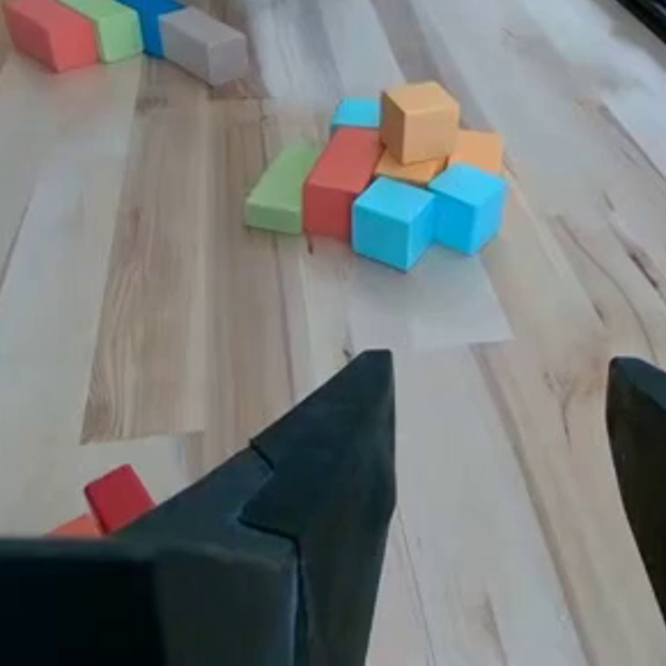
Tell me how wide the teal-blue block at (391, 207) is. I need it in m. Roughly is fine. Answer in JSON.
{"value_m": 0.04}
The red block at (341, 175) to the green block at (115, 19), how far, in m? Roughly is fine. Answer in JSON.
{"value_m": 0.25}
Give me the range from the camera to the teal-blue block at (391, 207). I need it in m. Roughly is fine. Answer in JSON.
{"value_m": 0.35}
